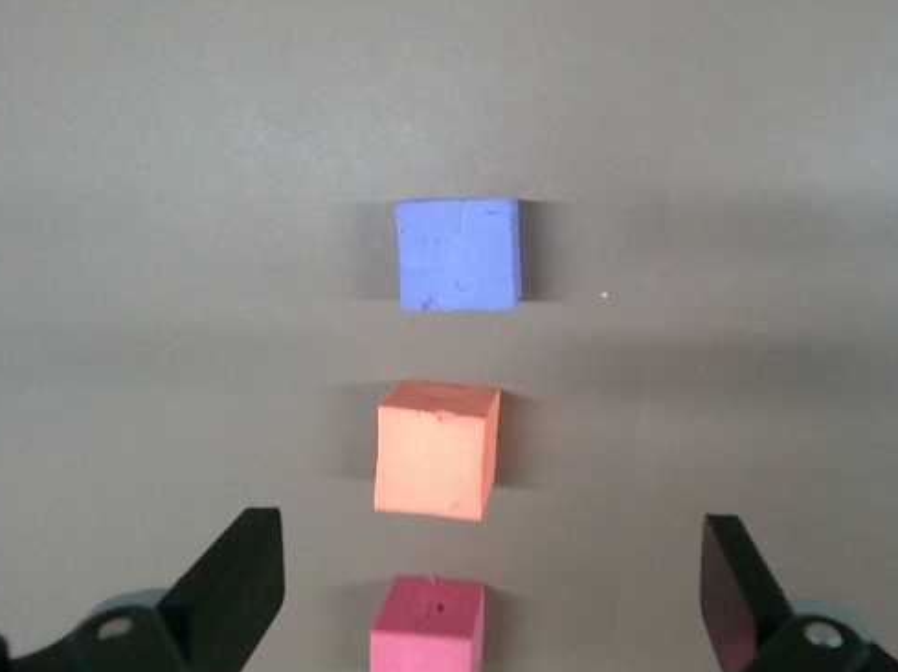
- I need to line up with the purple cube at 456,254. How far sideways?
- Left by 3.3 cm.
- Across and up/down, how far is the pinkish-red cube at 428,656 from where the TCP is pointing?
- Left by 5.4 cm, down by 17.4 cm.
- how far is the orange block off the gripper centerline, left or right?
- Left by 4.6 cm.
- wrist cam: the purple cube at 456,254 above or below the jaws' center line, how far
- Up by 6.0 cm.
- Let me know the depth of the pinkish-red cube at 428,656.
- 41.0 cm.
